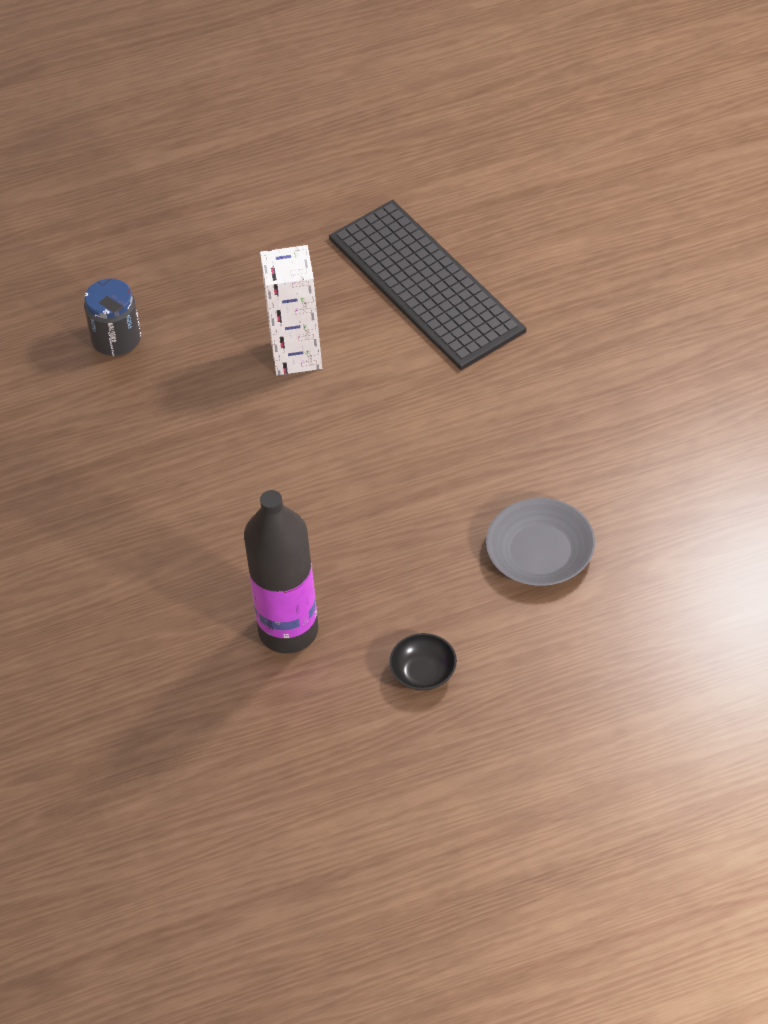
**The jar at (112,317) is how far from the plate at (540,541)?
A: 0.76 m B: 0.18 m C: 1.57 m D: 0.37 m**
A

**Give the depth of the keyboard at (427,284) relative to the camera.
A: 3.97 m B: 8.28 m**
A

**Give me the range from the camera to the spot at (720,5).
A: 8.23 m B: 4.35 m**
B

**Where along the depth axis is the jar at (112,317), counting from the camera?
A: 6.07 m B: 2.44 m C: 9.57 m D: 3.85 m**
D

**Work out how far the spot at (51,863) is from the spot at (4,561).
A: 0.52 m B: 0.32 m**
A

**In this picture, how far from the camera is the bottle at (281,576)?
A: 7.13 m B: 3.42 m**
B

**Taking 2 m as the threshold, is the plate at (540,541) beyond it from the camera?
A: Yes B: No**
A

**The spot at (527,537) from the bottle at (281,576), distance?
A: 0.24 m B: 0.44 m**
B

